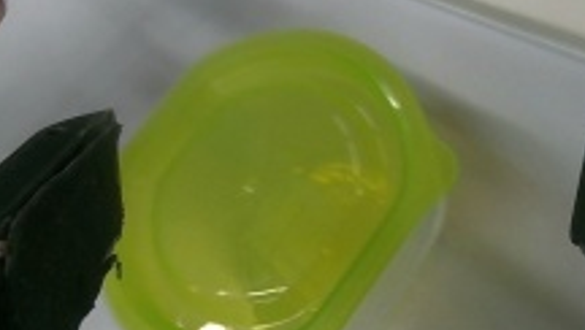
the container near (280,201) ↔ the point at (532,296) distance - 8.2 cm
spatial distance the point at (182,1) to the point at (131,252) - 19.8 cm
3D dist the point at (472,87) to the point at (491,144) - 2.5 cm
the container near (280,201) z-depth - 16.0 cm
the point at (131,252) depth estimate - 17.1 cm
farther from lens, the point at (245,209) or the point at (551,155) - the point at (551,155)
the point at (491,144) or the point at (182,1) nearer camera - the point at (491,144)
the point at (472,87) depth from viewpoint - 21.8 cm
